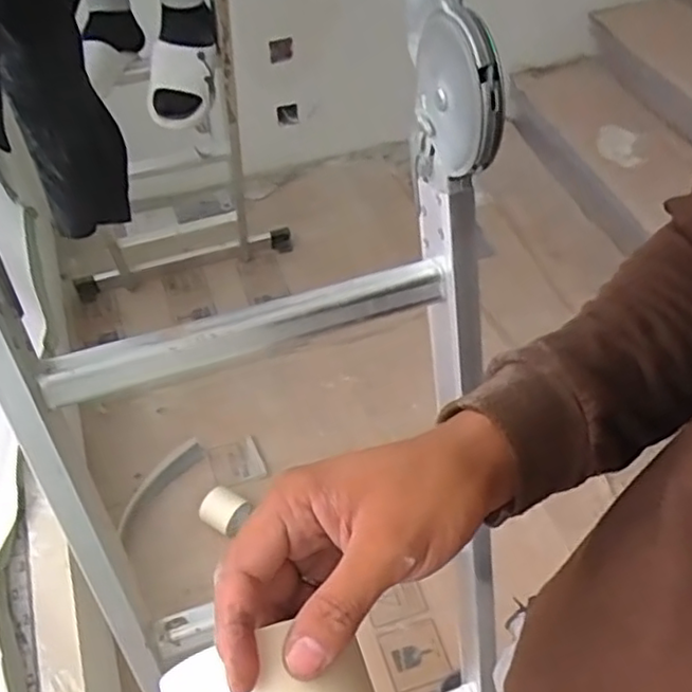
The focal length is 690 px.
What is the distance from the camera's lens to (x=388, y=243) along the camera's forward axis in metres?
2.151

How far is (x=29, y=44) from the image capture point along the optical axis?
0.432 metres

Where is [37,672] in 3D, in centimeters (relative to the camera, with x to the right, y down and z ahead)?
(-47.2, 50.2, 103.6)

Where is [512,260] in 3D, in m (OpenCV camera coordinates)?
(0.476, -0.236, 1.986)

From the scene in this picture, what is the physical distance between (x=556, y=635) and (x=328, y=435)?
1.329m

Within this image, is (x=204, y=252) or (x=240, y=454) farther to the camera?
(x=204, y=252)

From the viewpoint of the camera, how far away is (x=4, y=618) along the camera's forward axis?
1.076m

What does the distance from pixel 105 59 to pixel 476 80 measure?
3.145ft

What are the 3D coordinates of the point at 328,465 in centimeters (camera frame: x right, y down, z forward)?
(-0.8, 5.3, 29.9)

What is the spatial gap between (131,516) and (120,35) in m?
0.901

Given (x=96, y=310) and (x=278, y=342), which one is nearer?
(x=278, y=342)

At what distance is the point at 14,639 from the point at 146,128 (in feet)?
3.054

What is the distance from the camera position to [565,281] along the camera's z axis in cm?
194.0

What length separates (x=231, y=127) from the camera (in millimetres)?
1460

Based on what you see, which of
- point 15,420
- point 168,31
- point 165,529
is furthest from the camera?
point 165,529

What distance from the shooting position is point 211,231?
73.52 inches

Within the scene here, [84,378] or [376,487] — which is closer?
[376,487]

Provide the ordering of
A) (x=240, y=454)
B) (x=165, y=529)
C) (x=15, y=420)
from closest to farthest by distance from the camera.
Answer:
(x=15, y=420), (x=165, y=529), (x=240, y=454)

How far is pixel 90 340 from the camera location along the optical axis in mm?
1742

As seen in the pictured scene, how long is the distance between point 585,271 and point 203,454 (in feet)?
3.807

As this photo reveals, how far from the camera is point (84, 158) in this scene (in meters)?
0.474

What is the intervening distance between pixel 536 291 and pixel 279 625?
175.5 centimetres

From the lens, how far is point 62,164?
0.470m
